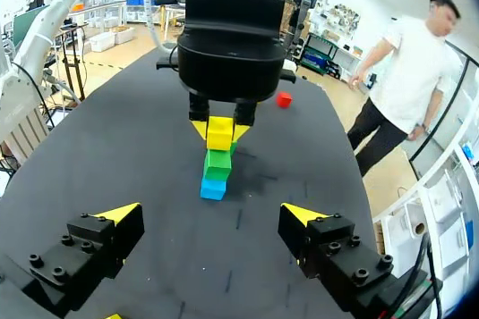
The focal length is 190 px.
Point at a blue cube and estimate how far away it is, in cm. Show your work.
Pixel: (213, 190)
Edge pixels: (200, 187), (224, 191)
Size in the image = √((224 − 200)² + (191 − 187)²) = 24 px
Physical size ≈ 3.2 cm
Depth = focal length × physical size / size in the image = 190 × 3.2 / 24 = 25.3 cm
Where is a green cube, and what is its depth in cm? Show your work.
Pixel: (218, 160)
Edge pixels: (216, 180), (219, 150)
Size in the image = √((219 − 216)² + (180 − 150)²) = 30 px
Physical size ≈ 3.8 cm
Depth = focal length × physical size / size in the image = 190 × 3.8 / 30 = 24.1 cm
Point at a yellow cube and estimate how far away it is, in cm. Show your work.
Pixel: (221, 126)
Edge pixels: (218, 149), (221, 117)
Size in the image = √((221 − 218)² + (149 − 117)²) = 32 px
Physical size ≈ 4.1 cm
Depth = focal length × physical size / size in the image = 190 × 4.1 / 32 = 24.3 cm
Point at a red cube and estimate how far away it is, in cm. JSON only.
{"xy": [282, 99], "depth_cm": 46.9}
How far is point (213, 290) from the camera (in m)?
0.169
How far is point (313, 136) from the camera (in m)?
0.419
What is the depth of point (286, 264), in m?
0.203
